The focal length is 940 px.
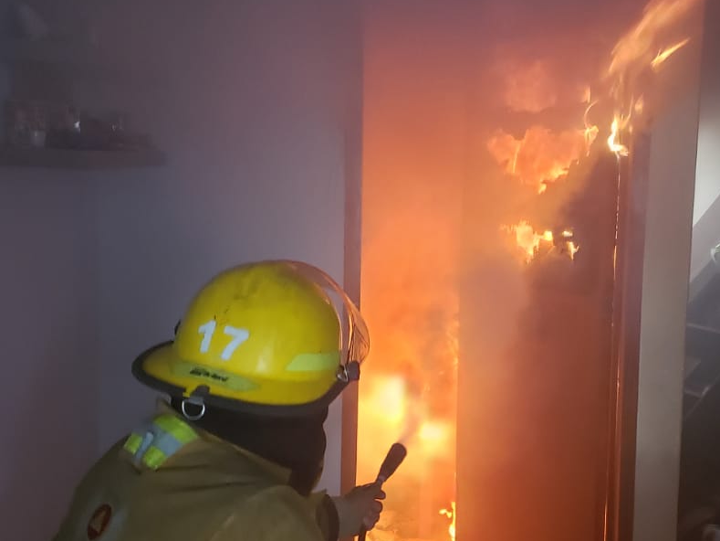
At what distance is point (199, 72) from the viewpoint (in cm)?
289

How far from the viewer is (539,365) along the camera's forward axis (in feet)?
10.6

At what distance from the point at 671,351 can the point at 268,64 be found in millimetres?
1524

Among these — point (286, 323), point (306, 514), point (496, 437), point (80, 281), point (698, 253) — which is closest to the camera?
point (306, 514)

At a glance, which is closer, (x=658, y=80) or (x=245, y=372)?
(x=245, y=372)

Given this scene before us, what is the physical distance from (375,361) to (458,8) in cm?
146

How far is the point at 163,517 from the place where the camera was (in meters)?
1.35

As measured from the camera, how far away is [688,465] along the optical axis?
345cm

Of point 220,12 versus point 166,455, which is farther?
point 220,12

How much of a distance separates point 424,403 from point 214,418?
2.56 m

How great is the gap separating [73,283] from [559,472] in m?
1.68

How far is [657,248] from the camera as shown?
111 inches

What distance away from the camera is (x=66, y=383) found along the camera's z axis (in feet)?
8.74

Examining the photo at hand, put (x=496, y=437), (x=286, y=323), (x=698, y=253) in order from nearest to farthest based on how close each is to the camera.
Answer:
(x=286, y=323) < (x=496, y=437) < (x=698, y=253)

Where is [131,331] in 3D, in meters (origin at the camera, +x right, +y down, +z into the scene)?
(-0.70, 0.19, 2.93)

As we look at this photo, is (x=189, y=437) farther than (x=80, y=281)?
No

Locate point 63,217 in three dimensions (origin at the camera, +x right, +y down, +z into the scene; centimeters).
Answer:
(-81, -14, 263)

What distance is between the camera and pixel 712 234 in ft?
13.3

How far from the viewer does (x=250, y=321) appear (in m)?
1.60

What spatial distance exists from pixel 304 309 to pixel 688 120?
1651mm

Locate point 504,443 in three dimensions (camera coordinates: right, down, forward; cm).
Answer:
(53, 64, 340)

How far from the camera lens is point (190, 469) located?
1420 millimetres

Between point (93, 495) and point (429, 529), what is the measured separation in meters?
2.80
